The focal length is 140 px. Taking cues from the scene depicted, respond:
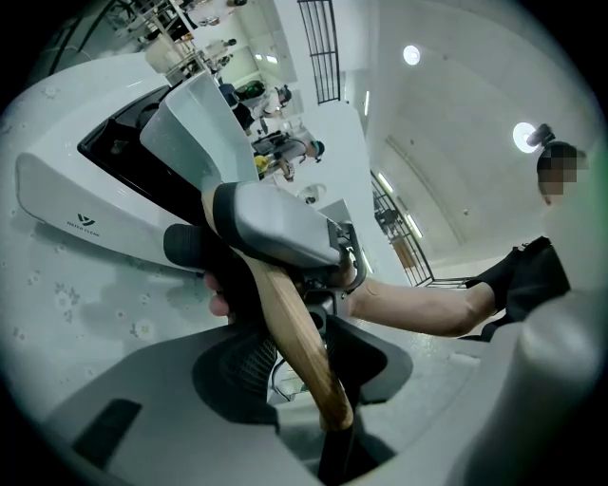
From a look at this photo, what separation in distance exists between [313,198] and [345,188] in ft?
2.121

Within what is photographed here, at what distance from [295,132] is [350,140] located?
128.4cm

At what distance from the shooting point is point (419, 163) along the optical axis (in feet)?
14.384

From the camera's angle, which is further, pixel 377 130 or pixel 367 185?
pixel 377 130

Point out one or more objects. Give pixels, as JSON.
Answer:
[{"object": "handle", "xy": [284, 312]}]

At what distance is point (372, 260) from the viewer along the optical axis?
4416 millimetres

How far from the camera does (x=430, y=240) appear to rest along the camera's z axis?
17.200 feet

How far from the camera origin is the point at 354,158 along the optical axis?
8.879 feet

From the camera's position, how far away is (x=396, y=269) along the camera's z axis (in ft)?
11.606

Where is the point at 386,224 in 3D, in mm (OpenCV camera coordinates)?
(2677, -671, 4260)

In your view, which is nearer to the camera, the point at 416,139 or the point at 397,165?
the point at 416,139

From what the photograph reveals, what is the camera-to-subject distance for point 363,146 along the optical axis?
2.717m

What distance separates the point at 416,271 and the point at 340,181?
342.0cm

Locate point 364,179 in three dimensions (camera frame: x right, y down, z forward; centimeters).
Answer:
(120.6, -129.7, 258.4)

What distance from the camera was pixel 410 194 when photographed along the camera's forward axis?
552.0cm

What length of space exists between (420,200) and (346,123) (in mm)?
4767

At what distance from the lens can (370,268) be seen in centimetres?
446.2

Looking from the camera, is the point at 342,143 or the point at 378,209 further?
the point at 378,209
